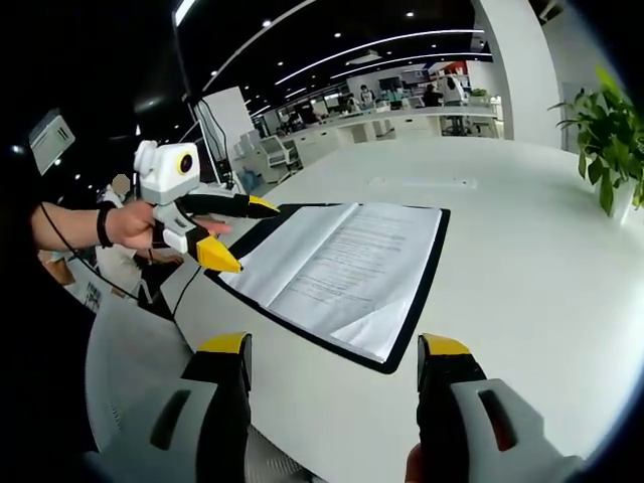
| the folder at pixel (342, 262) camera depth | 327 millimetres |
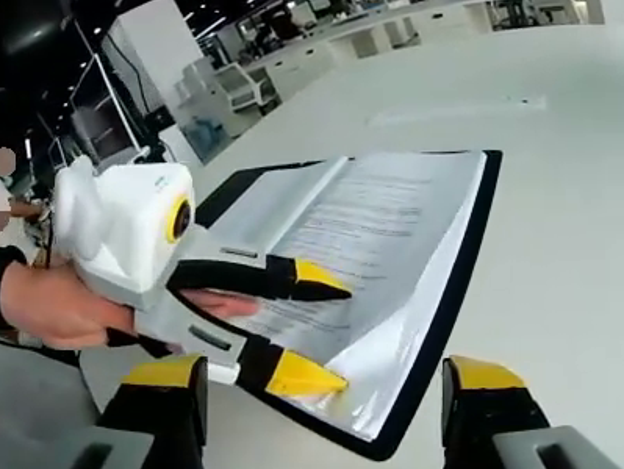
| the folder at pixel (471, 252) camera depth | 236 millimetres |
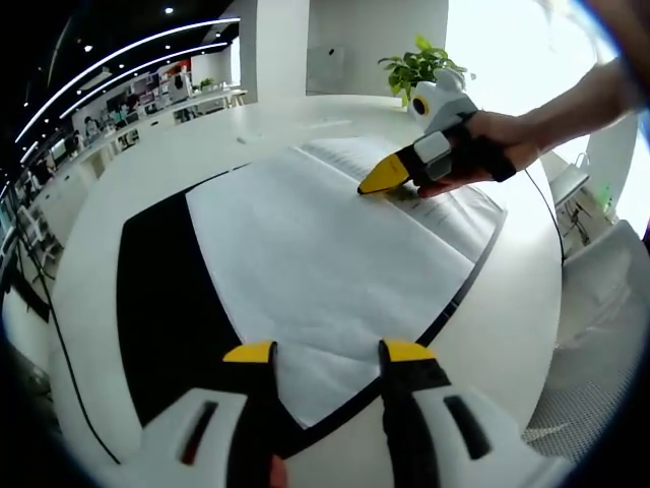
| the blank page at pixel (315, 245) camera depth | 181 millimetres |
